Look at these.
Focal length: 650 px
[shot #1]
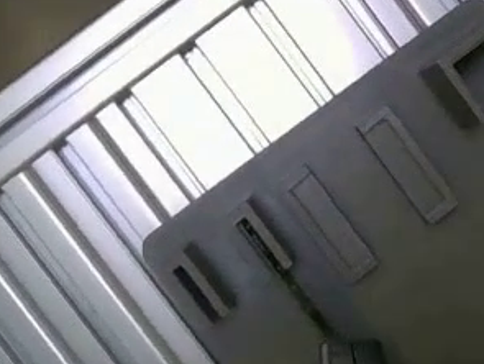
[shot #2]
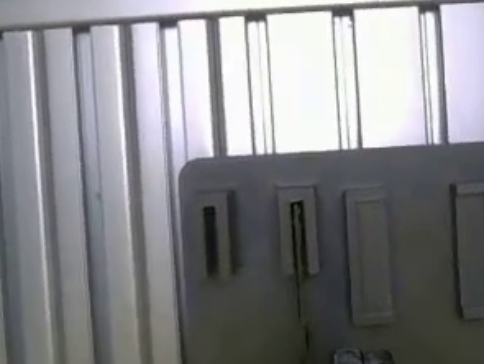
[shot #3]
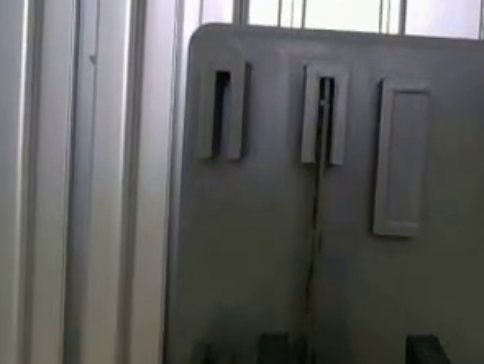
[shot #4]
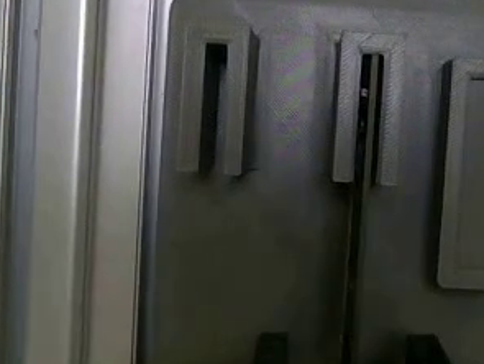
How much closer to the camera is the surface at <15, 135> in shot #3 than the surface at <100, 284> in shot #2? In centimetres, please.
4.5 centimeters

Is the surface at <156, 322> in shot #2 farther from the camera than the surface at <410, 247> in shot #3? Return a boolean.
True

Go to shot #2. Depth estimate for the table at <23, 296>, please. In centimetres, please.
30.7 centimeters

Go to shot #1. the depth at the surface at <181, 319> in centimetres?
32.8 centimeters

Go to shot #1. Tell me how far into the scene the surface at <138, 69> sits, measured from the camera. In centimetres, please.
32.1 centimeters

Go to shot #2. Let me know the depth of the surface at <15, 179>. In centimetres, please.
30.4 centimeters

